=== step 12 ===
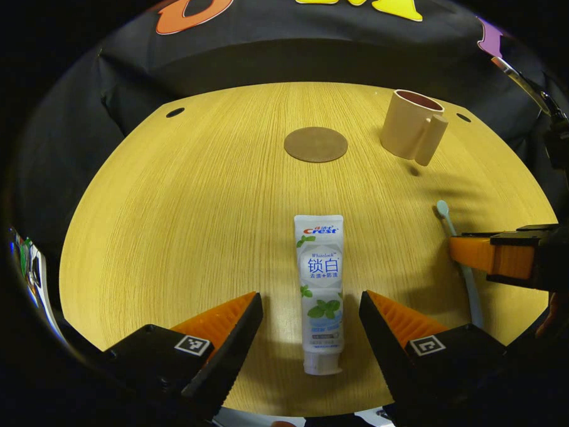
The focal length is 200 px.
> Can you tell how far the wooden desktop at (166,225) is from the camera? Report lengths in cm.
20.9 cm.
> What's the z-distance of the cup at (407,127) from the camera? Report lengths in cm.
20.8 cm.
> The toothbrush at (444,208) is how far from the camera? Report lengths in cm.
18.4 cm.
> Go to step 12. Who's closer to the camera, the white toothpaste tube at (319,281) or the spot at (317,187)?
The white toothpaste tube at (319,281).
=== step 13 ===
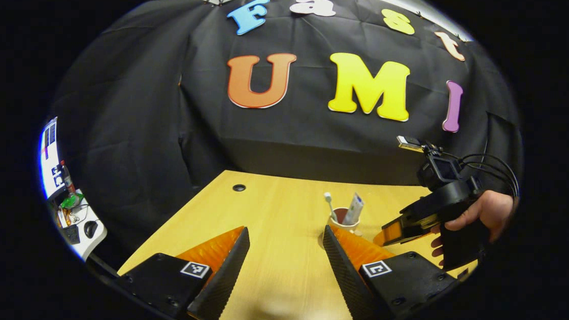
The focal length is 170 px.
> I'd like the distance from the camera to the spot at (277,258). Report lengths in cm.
31.0 cm.
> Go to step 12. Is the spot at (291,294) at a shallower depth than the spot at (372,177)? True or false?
True.
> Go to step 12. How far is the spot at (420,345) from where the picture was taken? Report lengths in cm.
5.3 cm.
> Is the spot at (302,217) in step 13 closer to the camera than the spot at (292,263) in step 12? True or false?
False.
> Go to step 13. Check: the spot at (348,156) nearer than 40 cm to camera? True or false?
False.
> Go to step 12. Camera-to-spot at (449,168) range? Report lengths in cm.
22.9 cm.
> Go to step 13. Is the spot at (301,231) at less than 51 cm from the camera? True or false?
True.
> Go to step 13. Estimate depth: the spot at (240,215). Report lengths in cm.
44.9 cm.
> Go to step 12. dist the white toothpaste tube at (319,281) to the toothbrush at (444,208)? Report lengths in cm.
18.3 cm.
